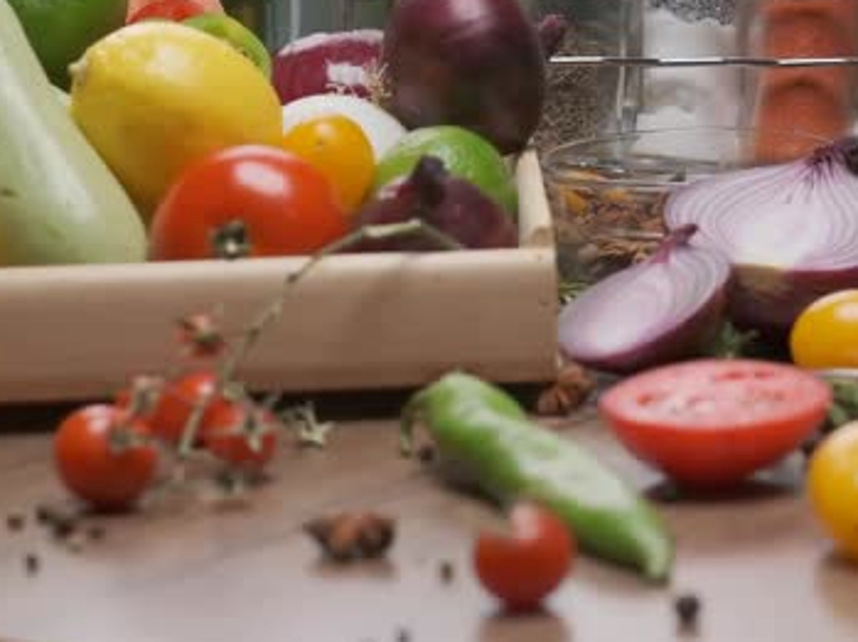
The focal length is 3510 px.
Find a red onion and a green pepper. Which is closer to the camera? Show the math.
Red onion: at (800, 232), depth ≈ 126.0 cm
Green pepper: at (537, 471), depth ≈ 105.9 cm
Depths: 105.9 < 126.0
Closer: green pepper
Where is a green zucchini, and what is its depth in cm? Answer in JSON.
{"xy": [15, 141], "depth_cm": 123.1}
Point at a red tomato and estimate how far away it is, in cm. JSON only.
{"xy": [716, 416], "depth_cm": 107.9}
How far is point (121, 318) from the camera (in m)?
1.161
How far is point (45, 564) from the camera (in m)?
1.044
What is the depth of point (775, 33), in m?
1.417
